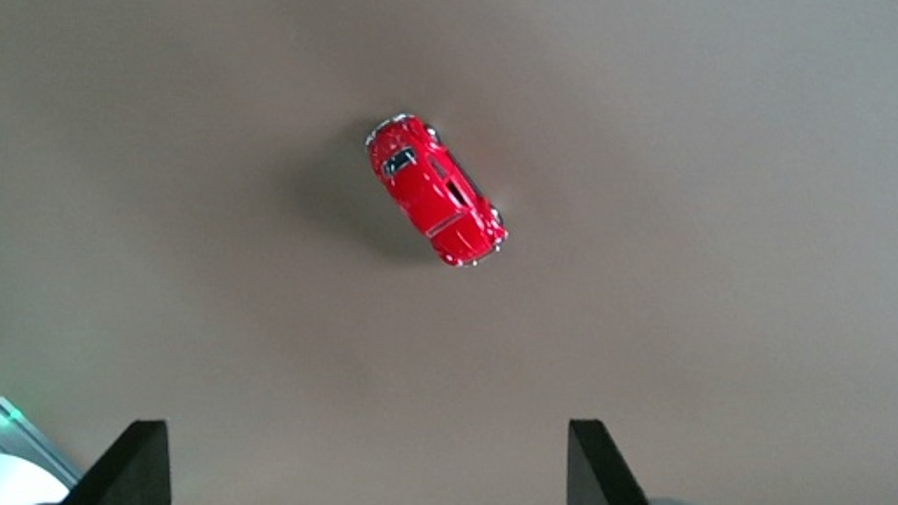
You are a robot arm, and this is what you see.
<question>Across, is the red beetle toy bigger than 2 cm?</question>
<answer>Yes</answer>
<question>How far does the red beetle toy extend at its longest? Tell me briefly.</question>
<answer>Approximately 10.8 cm.</answer>
